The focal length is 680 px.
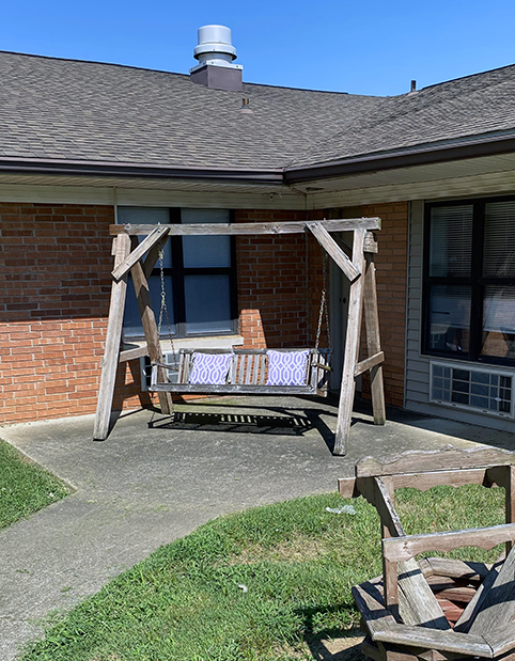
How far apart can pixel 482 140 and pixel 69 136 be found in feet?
15.6

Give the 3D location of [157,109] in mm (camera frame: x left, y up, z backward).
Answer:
(1472, 3262, -10197)

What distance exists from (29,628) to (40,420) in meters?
4.98

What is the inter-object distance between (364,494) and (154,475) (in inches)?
140

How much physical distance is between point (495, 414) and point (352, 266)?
96.0 inches

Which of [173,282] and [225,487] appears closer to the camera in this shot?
[225,487]

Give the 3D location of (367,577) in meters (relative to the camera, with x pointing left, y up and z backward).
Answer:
(-0.65, -1.47, -3.96)

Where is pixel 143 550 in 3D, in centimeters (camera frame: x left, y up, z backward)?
(78, -151, -461)

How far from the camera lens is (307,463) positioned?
21.4 ft

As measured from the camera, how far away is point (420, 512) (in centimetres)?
500

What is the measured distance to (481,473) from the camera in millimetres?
3102

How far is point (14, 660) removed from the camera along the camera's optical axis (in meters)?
3.39

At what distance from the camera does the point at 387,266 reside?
8884mm

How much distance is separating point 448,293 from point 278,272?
2.78 m

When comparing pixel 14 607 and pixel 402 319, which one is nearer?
pixel 14 607

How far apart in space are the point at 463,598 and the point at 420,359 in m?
5.54

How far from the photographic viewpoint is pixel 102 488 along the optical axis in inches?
233

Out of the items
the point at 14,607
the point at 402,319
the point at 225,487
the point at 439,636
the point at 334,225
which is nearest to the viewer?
the point at 439,636

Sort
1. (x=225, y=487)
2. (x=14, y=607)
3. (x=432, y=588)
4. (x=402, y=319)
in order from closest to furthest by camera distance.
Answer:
(x=432, y=588) < (x=14, y=607) < (x=225, y=487) < (x=402, y=319)

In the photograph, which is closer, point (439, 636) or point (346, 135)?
point (439, 636)

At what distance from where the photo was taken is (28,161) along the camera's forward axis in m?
7.13

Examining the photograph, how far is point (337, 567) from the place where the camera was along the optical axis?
414cm

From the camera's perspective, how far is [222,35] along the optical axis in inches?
501
